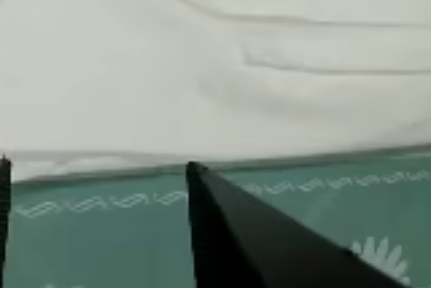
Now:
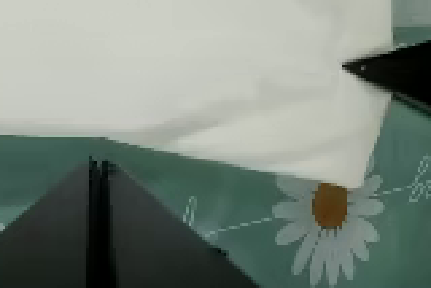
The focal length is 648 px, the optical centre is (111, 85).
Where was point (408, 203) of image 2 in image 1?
out of view
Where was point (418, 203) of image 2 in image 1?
out of view
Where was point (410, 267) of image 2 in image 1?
out of view
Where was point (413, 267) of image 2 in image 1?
out of view
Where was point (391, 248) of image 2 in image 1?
out of view
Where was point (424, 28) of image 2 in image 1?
out of view
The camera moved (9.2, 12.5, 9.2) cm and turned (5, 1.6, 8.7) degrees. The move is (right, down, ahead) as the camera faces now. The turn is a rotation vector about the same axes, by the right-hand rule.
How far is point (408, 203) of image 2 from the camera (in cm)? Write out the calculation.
Same point in image 1: out of view, so can't triangulate
Depth by eye ≈ 52.8 cm
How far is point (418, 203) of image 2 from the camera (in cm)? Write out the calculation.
Same point in image 1: out of view, so can't triangulate
Depth by eye ≈ 53.5 cm
